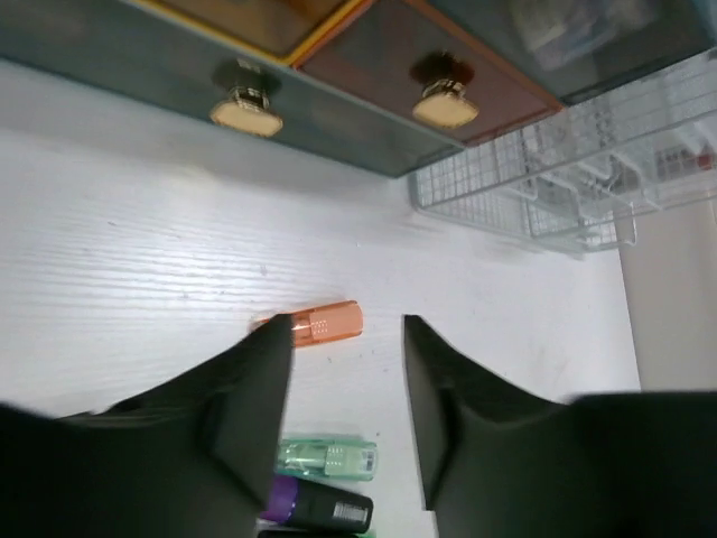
Measured from the camera, the closer of the spot at (561, 386) and the spot at (342, 354) is the spot at (342, 354).
In camera coordinates, the spot at (198, 132) has a depth of 0.274 m.
From the viewpoint of this photo, the spot at (54, 269) is 0.212 m away.
Comparing how far the spot at (610, 43) and the spot at (322, 163) are from the camera, the farther is the spot at (322, 163).
From the viewpoint of this photo, the spot at (142, 202) is 0.245 m away.
In the real scene, the spot at (610, 43) and the spot at (342, 354) are separated by 0.248 m, point to point.
